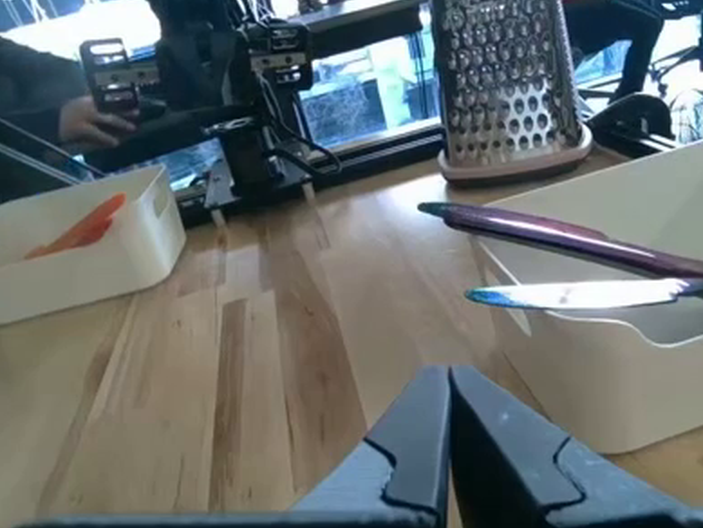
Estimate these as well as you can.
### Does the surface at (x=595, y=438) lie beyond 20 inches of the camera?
No

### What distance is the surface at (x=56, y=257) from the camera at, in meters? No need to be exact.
Approximately 0.54 meters.

